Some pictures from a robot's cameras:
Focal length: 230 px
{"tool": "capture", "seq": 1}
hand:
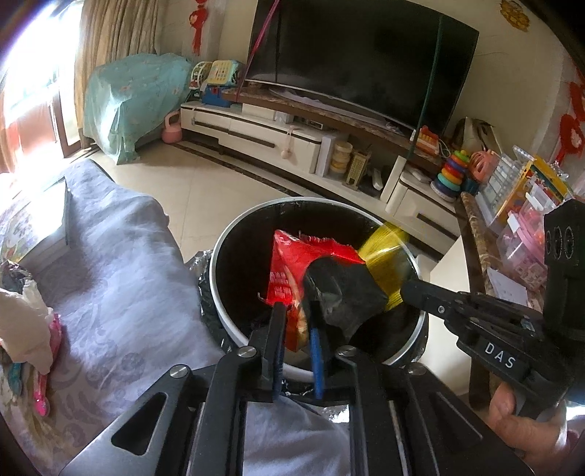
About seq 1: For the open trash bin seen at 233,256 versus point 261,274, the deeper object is point 261,274.
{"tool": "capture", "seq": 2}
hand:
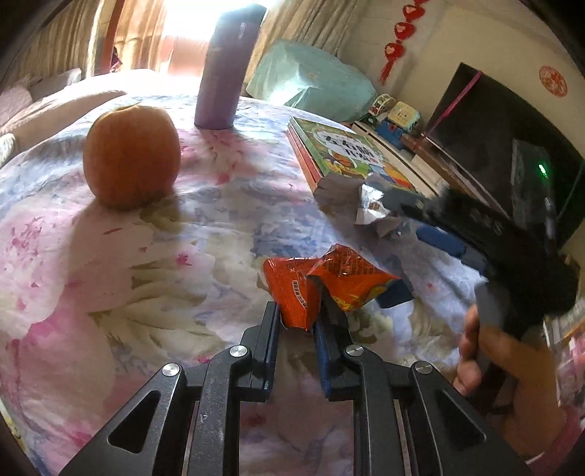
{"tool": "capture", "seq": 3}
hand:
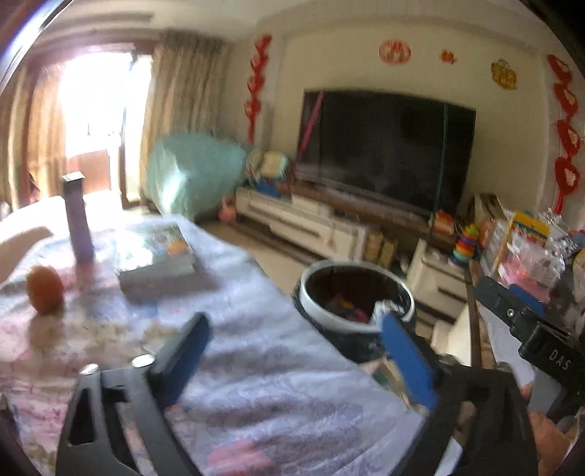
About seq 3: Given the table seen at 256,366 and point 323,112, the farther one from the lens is point 323,112.
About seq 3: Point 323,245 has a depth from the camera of 145.1 cm.
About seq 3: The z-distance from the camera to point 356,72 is 126.1 cm.
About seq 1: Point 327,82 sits 94.7 cm from the camera.
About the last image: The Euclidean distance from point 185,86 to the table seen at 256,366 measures 281.2 cm.
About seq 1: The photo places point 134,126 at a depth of 108.2 cm.
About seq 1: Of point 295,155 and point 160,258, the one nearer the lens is point 160,258.
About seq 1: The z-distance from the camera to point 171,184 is 109.5 cm.
